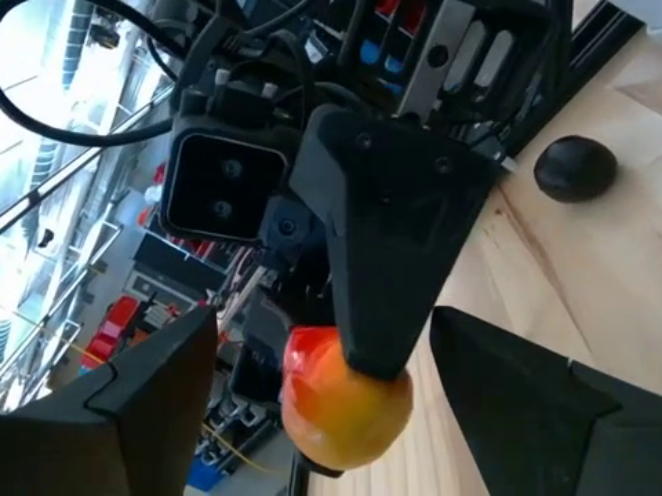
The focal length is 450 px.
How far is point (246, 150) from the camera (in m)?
0.171
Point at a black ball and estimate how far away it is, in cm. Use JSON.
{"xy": [575, 170], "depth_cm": 36.3}
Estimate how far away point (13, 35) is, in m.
3.433
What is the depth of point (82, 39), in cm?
398.7
